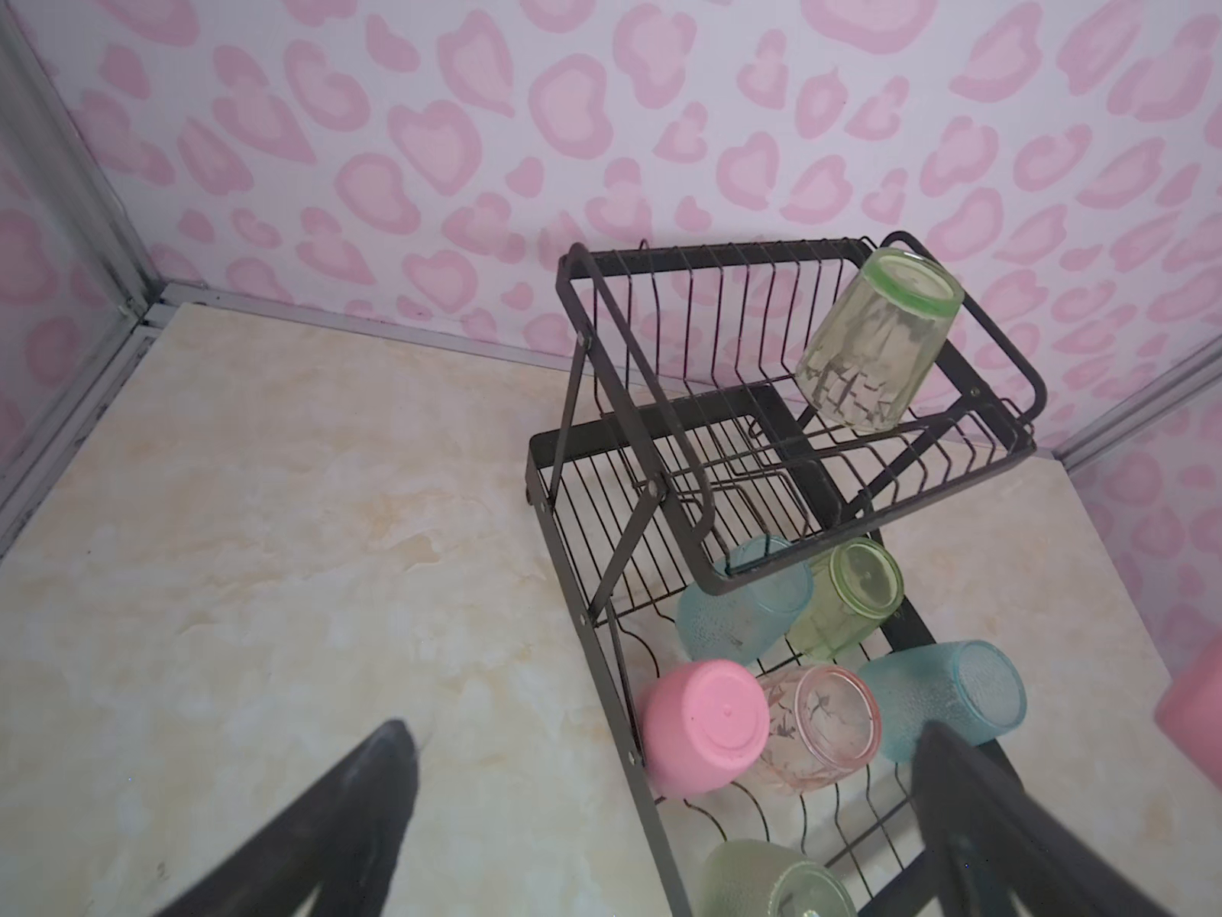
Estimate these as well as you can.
will need to grip the opaque pink cup seen at (706, 711), how wide is it
In millimeters, please. Answer in JSON.
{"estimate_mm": 83}
Can you tell how far the opaque pink cup seen at (706, 711) is from the camera, in millimeters? Answer in JSON.
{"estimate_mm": 308}
